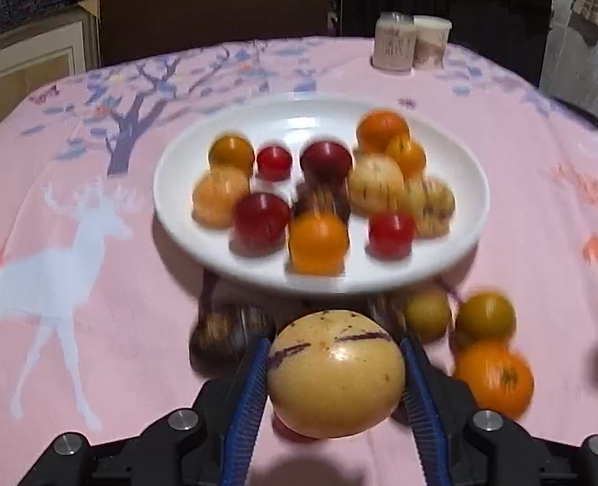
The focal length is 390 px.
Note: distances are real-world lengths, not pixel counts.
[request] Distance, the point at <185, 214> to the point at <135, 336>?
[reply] Around 10.0 centimeters.
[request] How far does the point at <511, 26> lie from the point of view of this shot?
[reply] Close to 134.5 centimeters.
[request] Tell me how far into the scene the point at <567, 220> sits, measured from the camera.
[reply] I'd say 29.3 centimeters.
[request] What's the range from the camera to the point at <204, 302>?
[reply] 23.8 centimeters from the camera.
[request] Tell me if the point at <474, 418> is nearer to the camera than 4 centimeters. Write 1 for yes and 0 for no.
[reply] 0
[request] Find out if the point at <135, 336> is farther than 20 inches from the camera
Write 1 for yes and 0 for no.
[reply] 0
